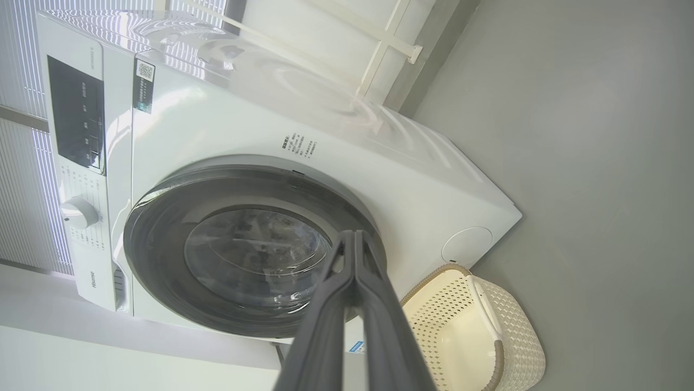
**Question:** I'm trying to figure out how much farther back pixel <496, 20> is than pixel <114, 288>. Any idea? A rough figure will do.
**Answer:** Pixel <496, 20> is 27 cm farther back.

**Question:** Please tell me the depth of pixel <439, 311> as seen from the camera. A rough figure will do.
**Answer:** Approximately 63 cm.

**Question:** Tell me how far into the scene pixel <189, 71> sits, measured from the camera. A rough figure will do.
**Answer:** About 35 cm.

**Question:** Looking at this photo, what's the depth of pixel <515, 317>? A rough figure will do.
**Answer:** Roughly 45 cm from the viewpoint.

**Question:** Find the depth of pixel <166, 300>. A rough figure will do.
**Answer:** Pixel <166, 300> sits about 54 cm away.

